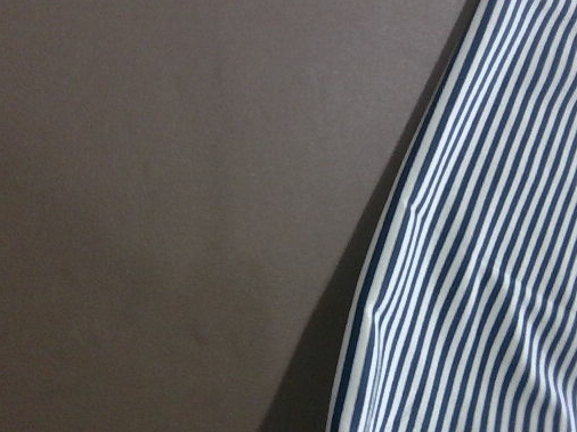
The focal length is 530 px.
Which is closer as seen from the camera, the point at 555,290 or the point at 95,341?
the point at 95,341

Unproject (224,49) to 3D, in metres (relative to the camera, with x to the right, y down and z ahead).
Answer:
(-0.021, -0.054, 0.172)

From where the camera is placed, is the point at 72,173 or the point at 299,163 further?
the point at 299,163

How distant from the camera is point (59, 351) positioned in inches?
5.92

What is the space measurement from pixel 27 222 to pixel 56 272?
0.016m

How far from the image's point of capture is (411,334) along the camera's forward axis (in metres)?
0.188

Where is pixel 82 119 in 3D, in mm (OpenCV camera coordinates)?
(-60, -28, 157)

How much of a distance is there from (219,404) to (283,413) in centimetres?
2.1

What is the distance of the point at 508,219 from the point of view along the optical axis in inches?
8.13

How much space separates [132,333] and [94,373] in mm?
15

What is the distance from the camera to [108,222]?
15.7 cm

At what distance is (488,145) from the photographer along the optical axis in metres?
0.206

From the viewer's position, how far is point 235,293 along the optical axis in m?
0.167

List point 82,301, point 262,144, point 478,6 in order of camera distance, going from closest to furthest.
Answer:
1. point 82,301
2. point 262,144
3. point 478,6

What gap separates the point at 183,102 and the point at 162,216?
0.036m

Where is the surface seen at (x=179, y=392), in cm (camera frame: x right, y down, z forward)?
(-3.3, 5.3, 15.9)

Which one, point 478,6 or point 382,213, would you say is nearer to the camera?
point 382,213

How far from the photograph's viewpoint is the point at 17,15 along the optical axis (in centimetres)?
15.4

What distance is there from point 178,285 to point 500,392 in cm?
12.9

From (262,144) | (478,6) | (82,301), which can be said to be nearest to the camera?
(82,301)

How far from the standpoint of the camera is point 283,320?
17.1 cm

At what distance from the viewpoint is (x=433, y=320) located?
0.633 ft
